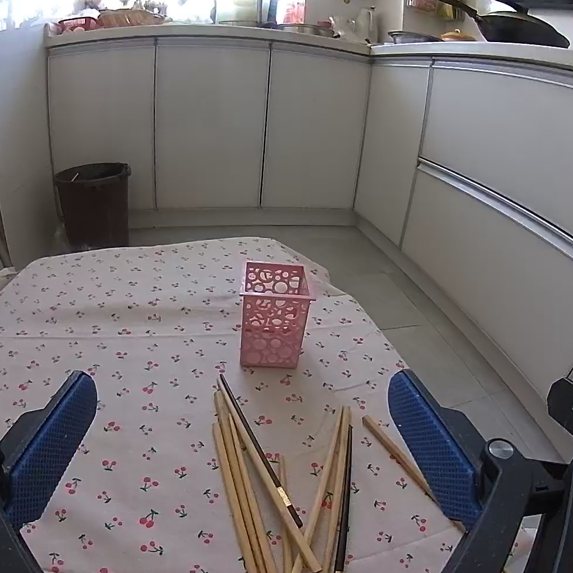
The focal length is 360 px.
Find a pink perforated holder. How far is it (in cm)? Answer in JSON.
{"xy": [281, 308], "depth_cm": 36.9}
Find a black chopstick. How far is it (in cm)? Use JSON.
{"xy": [226, 387], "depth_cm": 37.8}
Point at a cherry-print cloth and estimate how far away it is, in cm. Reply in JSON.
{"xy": [135, 541], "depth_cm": 21.9}
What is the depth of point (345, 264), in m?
1.22
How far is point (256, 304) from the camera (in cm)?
36.9
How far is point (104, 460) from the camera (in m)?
0.28
